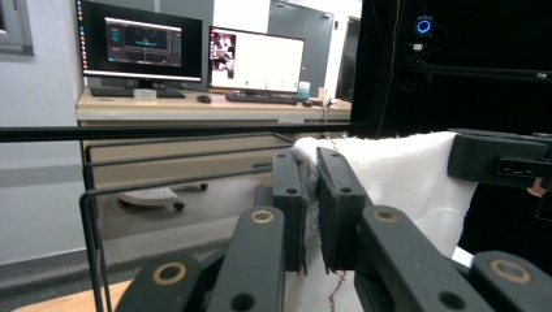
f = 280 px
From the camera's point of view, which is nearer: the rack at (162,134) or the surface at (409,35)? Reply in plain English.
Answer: It's the rack at (162,134).
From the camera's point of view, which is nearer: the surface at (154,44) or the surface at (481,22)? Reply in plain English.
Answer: It's the surface at (481,22).
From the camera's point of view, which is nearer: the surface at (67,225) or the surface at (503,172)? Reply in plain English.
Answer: It's the surface at (503,172).
